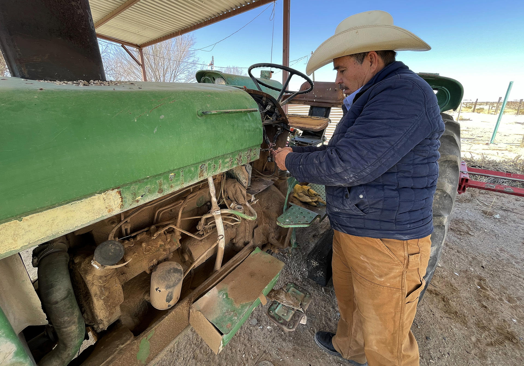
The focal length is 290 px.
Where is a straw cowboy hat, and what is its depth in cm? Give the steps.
Pixel: (364, 38)
Endpoints: (313, 53), (410, 32)
Size in pixels = √((410 − 313)² + (53 − 32)²) = 99 px
Physical size ≈ 32.6 cm
Depth = focal length × physical size ÷ size in pixels = 290 × 32.6 ÷ 99 = 95.5 cm
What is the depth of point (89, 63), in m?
0.991
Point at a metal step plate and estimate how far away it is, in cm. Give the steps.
Pixel: (297, 217)
Endpoints: (276, 220), (319, 214)
Size in pixels = √((319 − 276)² + (220 − 214)²) = 43 px
Physical size ≈ 22.4 cm
Depth = focal length × physical size ÷ size in pixels = 290 × 22.4 ÷ 43 = 151.1 cm
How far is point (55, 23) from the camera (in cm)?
89.8
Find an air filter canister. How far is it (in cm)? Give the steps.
Pixel: (166, 285)
Endpoints: (160, 309), (172, 262)
Size in pixels = √((172 − 160)² + (309 − 262)²) = 49 px
Physical size ≈ 16.6 cm
Depth = focal length × physical size ÷ size in pixels = 290 × 16.6 ÷ 49 = 98.2 cm
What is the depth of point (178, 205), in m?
1.071
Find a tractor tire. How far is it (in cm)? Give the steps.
Pixel: (444, 191)
Endpoints: (420, 300), (455, 121)
Size in pixels = √((455 − 420)² + (300 − 121)²) = 182 px
Physical size ≈ 93.0 cm
Depth = focal length × physical size ÷ size in pixels = 290 × 93.0 ÷ 182 = 148.2 cm
